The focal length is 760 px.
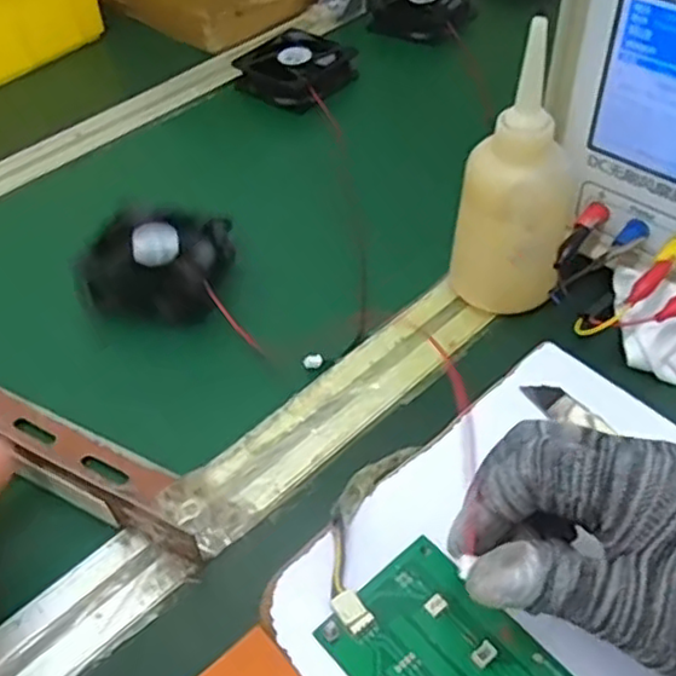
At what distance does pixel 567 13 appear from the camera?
390 mm

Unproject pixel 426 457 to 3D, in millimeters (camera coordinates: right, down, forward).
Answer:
(43, 58, 374)

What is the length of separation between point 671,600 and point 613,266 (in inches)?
9.57

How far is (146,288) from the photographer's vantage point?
1.504 ft

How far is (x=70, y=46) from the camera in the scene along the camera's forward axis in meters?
0.706

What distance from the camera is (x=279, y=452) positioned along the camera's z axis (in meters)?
0.398

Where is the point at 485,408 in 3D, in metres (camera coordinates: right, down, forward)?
(0.075, 0.036, 0.392)

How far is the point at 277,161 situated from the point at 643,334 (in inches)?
12.59

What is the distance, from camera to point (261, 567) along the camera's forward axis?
36.5cm

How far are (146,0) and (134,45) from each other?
0.160 feet

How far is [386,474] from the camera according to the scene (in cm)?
36.9

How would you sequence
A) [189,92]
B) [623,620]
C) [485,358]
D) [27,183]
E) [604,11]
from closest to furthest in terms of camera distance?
1. [623,620]
2. [604,11]
3. [485,358]
4. [27,183]
5. [189,92]

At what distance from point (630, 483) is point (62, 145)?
51.5cm

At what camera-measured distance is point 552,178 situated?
403mm

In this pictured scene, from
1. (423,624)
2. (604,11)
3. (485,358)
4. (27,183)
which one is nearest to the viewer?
(423,624)

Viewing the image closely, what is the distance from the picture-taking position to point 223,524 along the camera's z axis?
37.0 cm

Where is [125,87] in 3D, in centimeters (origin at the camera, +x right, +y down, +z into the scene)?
(-21.2, -25.0, 75.4)

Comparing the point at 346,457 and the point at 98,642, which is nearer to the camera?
the point at 98,642

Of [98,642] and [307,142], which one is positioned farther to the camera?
[307,142]

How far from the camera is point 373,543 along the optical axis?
0.343 meters

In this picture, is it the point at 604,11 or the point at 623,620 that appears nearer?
the point at 623,620

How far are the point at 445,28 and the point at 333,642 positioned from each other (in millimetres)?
562

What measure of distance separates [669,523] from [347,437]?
0.600ft
